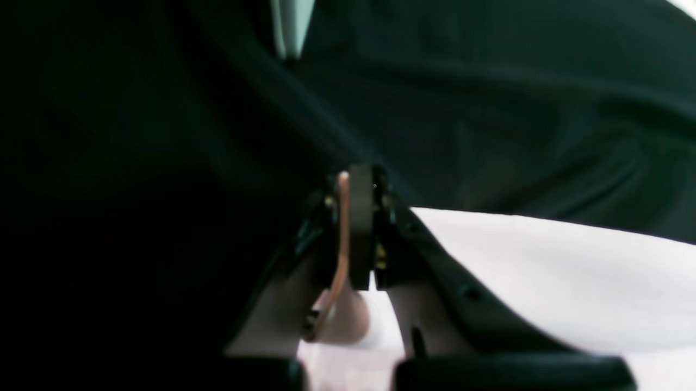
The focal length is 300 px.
What is the depth value of the point at (534, 193)?
21.8 centimetres.
Checking: how far is the point at (104, 96) from the point at (431, 201)?
22.7 centimetres.
If I'm looking through this camera, how far away is the point at (104, 96)?
18.8 centimetres.
Report the point-to-point distance between the point at (459, 41) and the point at (288, 32).
15.2 centimetres.
How far into the scene is the point at (459, 41), counting from the camera?
26.4 centimetres.
